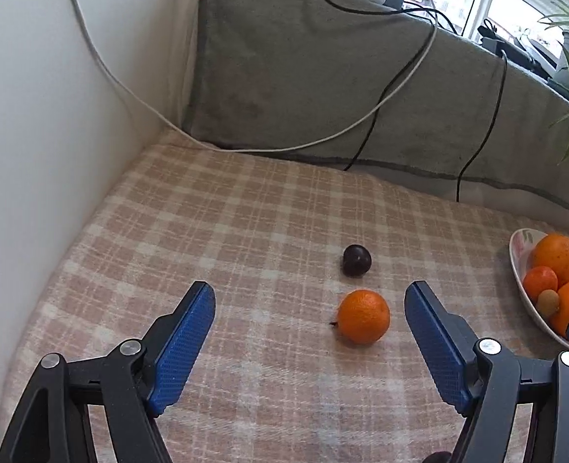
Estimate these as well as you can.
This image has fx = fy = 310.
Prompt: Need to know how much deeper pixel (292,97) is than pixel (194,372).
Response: 152 millimetres.

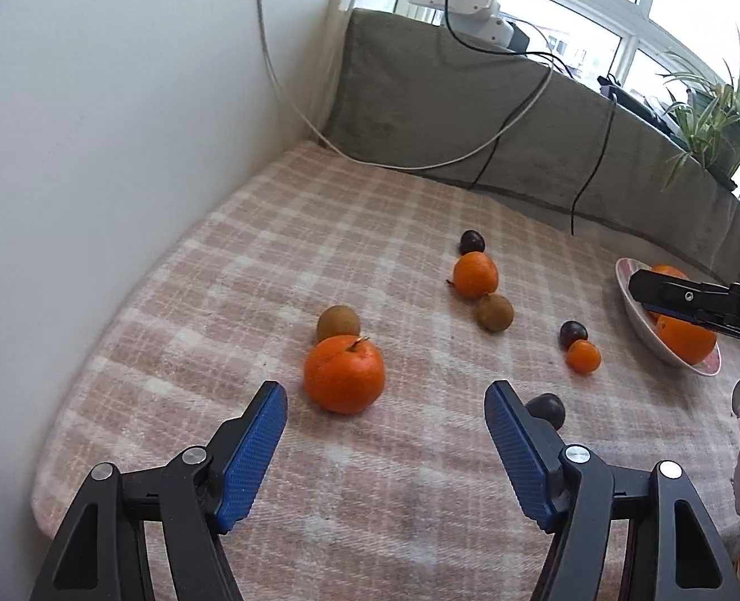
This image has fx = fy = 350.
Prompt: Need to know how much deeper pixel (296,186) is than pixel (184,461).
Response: 266 millimetres.

